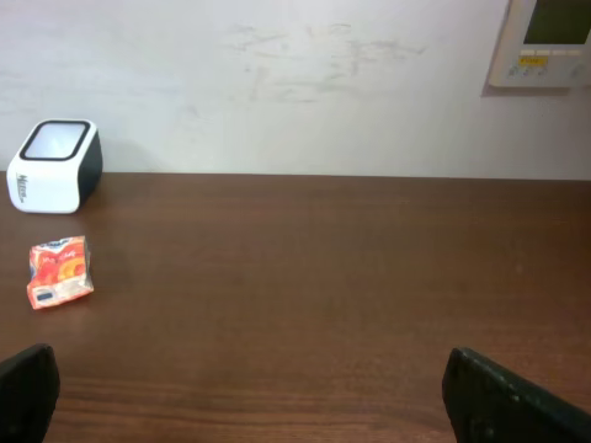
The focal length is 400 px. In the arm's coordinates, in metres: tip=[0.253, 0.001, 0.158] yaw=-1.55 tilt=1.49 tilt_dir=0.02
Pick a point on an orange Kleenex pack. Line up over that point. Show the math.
Orange Kleenex pack: at (59, 284)
Spot straight below the gripper: below the picture
Offset right in the picture ≈ -0.167 m
Offset up in the picture ≈ 0.211 m
Picture right, in the arm's axes = (cos(yaw), sin(yaw)) = (cos(-1.55), sin(-1.55)) = (0.021, -1.000)
Picture up, in the arm's axes = (-sin(yaw), cos(yaw)) = (1.000, 0.021)
Move = offset right × picture right + offset up × picture up = -0.167 × (0.021, -1.000) + 0.211 × (1.000, 0.021) = (0.207, 0.171) m
Target = tip + move = (0.253, 0.001) + (0.207, 0.171) = (0.460, 0.172) m
Distance to move = √(0.207² + 0.171²) = 0.268 m
Lined up before the move (within 0.02 m)? 0.268 ≥ 0.02, so no
